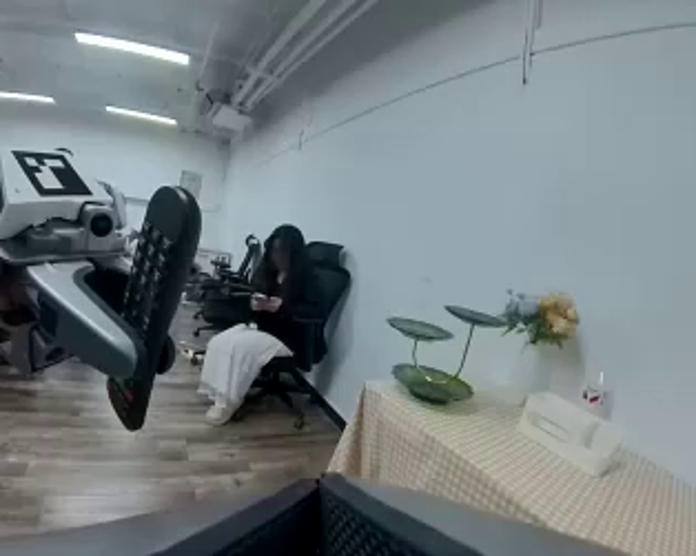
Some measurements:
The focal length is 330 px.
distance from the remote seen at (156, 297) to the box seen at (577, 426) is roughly 0.9 m
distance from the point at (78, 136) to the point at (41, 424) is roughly 5.0 m
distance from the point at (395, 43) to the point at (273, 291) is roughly 1.9 m
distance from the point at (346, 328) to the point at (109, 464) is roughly 1.6 m
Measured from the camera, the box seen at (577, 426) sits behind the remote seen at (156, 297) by 0.5 m.
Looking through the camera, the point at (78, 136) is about 4.2 m away.
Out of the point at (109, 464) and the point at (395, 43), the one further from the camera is the point at (395, 43).
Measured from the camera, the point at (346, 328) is 2.2 m away.
